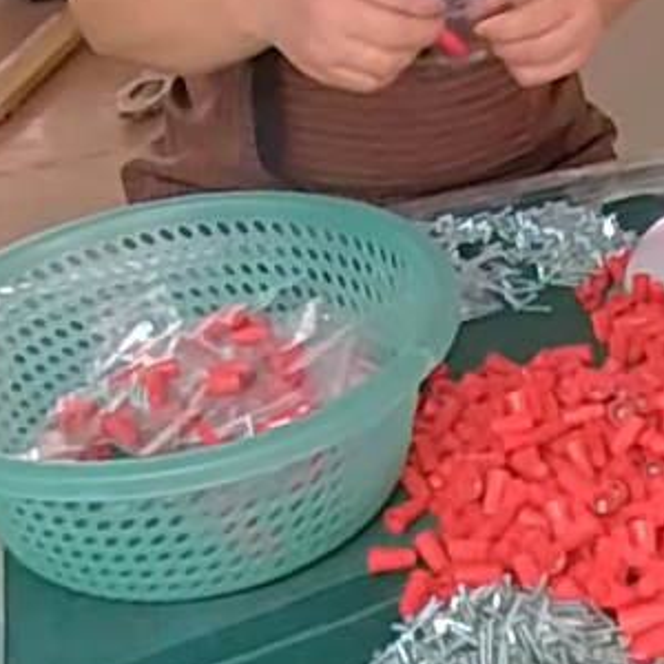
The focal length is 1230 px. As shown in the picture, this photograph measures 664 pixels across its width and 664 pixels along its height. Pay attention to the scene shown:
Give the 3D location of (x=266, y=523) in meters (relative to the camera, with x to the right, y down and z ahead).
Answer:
(-0.029, 0.084, 0.541)

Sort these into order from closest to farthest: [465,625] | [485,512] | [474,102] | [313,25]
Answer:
1. [465,625]
2. [485,512]
3. [313,25]
4. [474,102]

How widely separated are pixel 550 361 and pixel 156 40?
41.7 centimetres

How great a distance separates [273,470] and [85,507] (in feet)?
0.272

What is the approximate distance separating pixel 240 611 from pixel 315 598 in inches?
1.39

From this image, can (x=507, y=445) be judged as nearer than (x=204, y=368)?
Yes

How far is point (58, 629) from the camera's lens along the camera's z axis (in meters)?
0.574

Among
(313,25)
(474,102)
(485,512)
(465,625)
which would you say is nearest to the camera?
(465,625)

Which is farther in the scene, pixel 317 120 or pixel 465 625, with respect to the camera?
pixel 317 120

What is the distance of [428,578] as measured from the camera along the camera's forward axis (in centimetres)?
55.7

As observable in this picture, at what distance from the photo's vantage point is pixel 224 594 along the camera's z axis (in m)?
0.569

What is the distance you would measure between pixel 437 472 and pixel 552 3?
354 millimetres

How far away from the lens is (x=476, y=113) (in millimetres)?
1038

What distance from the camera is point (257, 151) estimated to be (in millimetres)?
1082

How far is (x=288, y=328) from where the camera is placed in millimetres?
726

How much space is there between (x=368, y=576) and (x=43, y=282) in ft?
0.892

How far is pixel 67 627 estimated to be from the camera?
0.577 m

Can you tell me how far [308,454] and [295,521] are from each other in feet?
0.170

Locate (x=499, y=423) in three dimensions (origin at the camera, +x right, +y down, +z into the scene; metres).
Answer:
(0.083, 0.046, 0.614)

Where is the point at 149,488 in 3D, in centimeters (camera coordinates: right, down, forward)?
(-7.4, 6.3, 50.1)

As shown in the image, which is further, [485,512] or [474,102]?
[474,102]

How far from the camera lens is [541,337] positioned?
74.0 centimetres

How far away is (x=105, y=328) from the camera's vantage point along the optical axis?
0.730 meters
